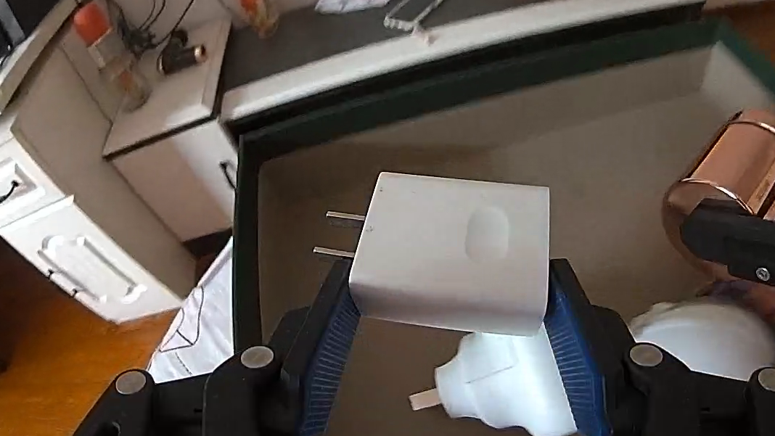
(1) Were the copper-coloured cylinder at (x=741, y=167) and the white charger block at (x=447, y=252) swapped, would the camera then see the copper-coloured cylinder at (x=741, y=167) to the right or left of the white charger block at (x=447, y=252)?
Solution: Left.
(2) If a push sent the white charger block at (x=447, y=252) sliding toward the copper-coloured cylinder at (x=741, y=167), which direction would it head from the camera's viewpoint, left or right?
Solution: Right.
